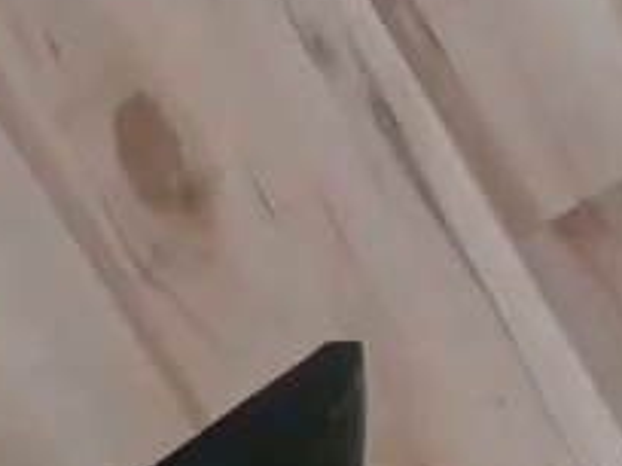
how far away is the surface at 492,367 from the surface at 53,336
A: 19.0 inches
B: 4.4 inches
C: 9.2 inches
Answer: B
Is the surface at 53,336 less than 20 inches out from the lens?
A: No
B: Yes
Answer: B
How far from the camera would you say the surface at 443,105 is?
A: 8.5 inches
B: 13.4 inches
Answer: A
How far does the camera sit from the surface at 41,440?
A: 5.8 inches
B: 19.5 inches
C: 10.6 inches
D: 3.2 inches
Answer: C
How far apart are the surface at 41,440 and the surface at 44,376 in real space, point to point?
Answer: 0.7 inches.
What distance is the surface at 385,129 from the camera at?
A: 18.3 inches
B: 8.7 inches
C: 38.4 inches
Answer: B
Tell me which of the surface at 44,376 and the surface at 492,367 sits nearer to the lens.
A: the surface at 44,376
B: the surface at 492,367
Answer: B
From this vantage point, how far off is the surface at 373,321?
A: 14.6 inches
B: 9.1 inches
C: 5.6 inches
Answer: B
